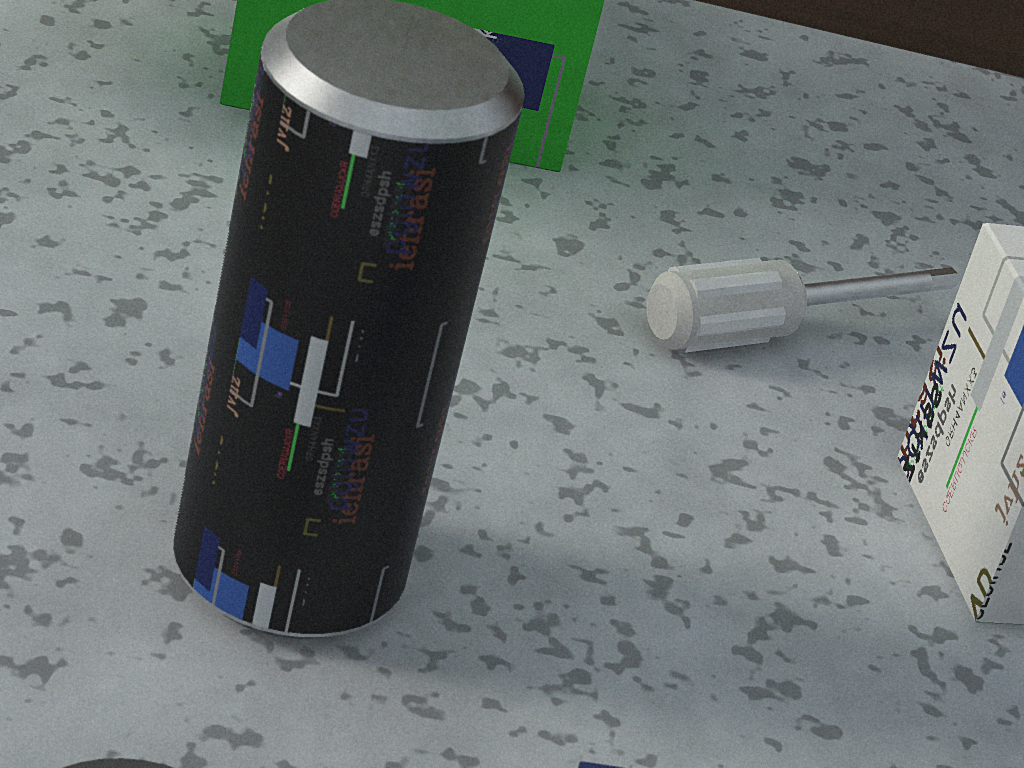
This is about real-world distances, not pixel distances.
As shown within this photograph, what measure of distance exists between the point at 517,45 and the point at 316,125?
0.253m

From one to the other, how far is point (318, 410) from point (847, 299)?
0.767 feet

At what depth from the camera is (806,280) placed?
0.752 m

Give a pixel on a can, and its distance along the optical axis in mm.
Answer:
(342,312), 524 mm

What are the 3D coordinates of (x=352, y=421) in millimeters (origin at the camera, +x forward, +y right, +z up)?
(539, -33, -8)

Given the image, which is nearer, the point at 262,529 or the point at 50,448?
the point at 262,529

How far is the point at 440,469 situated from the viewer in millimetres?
639

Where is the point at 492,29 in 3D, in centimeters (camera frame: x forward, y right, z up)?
(74.7, -0.6, 10.1)

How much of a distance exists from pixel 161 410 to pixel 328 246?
13.3cm

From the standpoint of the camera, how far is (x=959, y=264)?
0.779 metres

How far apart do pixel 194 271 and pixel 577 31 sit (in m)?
0.137

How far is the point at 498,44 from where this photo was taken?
750 mm

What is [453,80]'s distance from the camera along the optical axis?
516 millimetres

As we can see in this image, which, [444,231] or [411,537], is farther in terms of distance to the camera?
[411,537]

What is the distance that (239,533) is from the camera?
0.559 m

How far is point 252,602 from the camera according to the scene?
1.859 feet

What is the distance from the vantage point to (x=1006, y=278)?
2.069 ft

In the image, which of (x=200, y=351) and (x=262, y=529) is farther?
(x=200, y=351)
